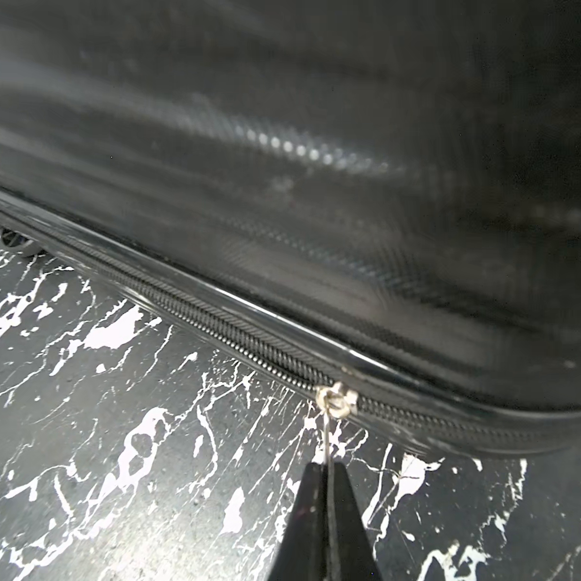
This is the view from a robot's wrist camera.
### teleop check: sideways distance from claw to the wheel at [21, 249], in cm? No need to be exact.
27 cm to the left, roughly.

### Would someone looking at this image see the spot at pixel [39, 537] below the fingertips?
Yes.

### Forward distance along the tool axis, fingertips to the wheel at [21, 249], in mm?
I'd say 201 mm.

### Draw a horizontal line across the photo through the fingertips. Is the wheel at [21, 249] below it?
No.

